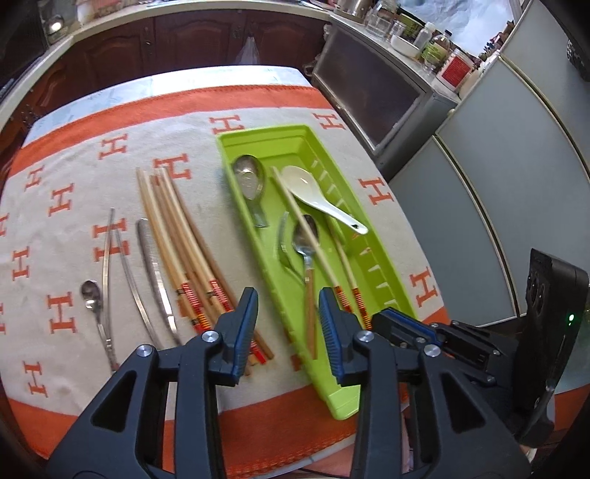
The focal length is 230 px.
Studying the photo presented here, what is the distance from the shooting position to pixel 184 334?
6.82 inches

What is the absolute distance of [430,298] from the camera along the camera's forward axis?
0.253 meters

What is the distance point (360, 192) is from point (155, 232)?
0.259m

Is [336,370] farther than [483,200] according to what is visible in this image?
No

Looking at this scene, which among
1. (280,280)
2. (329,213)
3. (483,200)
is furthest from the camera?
(483,200)

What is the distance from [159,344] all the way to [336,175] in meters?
0.251

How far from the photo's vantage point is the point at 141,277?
0.603 ft

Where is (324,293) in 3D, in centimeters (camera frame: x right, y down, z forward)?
(1.8, 3.2, 11.3)

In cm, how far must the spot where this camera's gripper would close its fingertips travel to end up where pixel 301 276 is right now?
9.2

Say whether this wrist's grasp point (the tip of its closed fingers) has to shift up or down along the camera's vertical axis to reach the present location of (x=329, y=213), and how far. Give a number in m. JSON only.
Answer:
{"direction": "up", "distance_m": 0.055}

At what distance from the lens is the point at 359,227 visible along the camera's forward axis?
0.223m

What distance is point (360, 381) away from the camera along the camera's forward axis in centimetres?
6.6

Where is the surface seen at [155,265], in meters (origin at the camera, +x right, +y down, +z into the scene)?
(-0.130, 0.033, 0.193)

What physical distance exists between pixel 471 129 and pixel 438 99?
13.3cm

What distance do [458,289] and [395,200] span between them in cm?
42.8

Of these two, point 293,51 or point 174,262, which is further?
point 293,51

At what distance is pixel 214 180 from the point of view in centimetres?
24.9

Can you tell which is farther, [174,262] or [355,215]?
[355,215]

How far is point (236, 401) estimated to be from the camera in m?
0.158

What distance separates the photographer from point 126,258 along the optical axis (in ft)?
0.611

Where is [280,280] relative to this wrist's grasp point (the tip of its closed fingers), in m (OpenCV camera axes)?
(-0.008, 0.012, 0.086)

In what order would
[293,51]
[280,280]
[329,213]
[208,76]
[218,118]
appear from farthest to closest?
1. [293,51]
2. [208,76]
3. [218,118]
4. [329,213]
5. [280,280]

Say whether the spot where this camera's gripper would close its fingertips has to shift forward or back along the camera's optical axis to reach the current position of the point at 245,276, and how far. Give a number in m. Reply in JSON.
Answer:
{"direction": "forward", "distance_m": 0.082}

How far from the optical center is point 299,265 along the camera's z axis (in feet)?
0.748

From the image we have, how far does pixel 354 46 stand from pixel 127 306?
988 mm

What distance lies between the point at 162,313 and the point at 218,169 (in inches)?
6.82

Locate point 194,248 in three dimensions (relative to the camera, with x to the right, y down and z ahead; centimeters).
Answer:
(-9.1, 1.6, 20.5)
